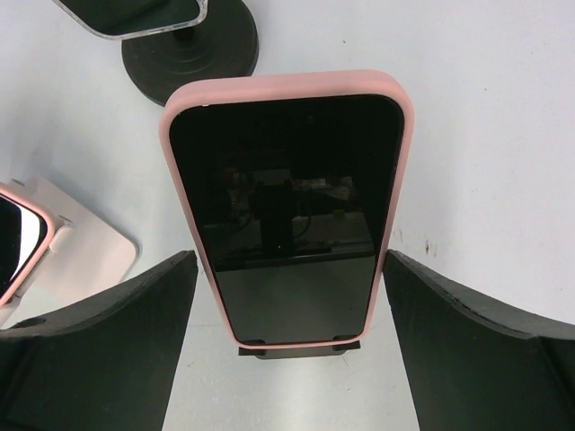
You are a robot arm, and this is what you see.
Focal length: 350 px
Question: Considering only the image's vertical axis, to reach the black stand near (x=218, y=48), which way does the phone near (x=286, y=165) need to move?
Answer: up

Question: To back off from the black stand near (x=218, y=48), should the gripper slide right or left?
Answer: right

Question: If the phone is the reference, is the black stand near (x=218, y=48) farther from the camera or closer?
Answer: farther

